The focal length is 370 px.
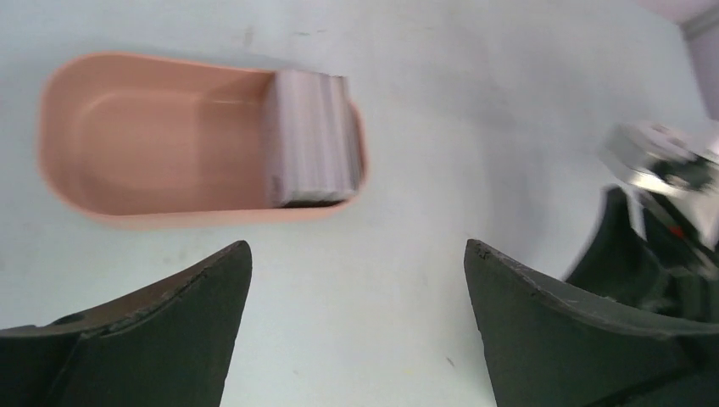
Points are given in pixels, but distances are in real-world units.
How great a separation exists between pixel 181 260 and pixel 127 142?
0.282ft

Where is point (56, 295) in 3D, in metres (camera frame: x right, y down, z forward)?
(-0.174, 0.052, 0.206)

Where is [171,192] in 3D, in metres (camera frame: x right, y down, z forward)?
(-0.127, -0.008, 0.242)

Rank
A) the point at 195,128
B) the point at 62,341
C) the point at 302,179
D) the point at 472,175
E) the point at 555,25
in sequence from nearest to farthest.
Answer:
1. the point at 62,341
2. the point at 302,179
3. the point at 195,128
4. the point at 472,175
5. the point at 555,25

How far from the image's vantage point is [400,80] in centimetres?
35.4

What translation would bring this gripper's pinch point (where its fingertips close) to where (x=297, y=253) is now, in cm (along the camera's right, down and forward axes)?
(-4.6, 1.9, 12.1)

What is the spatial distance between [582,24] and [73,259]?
0.66 metres

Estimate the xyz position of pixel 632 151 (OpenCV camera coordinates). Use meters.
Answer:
(0.160, -0.032, 0.213)

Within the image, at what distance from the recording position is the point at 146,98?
0.820ft

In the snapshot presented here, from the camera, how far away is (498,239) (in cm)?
35.7

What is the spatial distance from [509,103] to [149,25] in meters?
0.36

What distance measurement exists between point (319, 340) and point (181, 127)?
0.591 feet

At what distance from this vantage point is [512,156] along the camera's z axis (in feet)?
1.29

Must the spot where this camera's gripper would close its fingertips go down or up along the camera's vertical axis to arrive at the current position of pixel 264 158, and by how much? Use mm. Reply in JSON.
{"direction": "up", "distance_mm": 52}

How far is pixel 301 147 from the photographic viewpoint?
9.02 inches

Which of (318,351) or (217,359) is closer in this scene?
(217,359)

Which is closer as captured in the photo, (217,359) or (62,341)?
(62,341)

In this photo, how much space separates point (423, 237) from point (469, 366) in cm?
11.6

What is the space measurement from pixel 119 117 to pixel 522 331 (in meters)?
0.27

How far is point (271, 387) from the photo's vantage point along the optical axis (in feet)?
0.79

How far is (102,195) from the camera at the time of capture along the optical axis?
22.5 cm

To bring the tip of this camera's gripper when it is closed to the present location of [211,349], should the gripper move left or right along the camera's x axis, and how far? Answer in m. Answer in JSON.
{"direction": "left", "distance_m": 0.044}

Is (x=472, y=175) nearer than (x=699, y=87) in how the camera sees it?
Yes

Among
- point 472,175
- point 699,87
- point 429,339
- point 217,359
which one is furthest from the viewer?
point 699,87

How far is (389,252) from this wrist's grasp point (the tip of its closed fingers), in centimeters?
15.7

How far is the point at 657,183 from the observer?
20.6 cm

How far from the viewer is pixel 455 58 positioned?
0.39 metres
